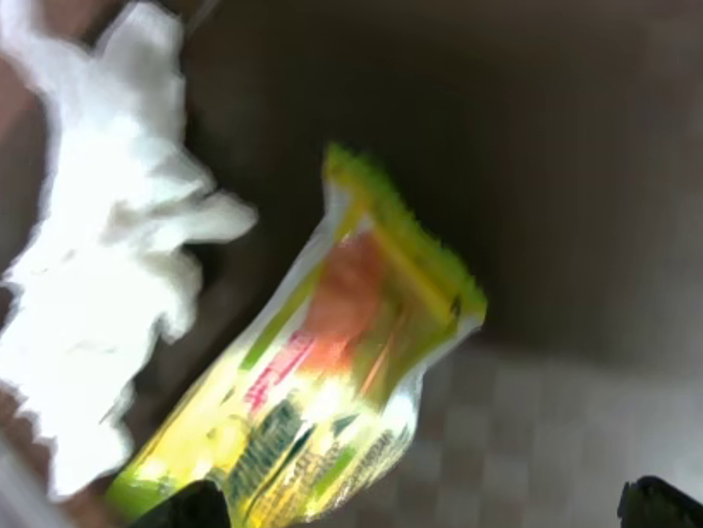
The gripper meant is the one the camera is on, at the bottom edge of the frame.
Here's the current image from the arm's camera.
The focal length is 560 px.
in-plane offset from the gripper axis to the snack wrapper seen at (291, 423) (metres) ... left: 0.04, then down: 0.03
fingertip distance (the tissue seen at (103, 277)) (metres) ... 0.11
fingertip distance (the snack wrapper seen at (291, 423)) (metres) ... 0.08
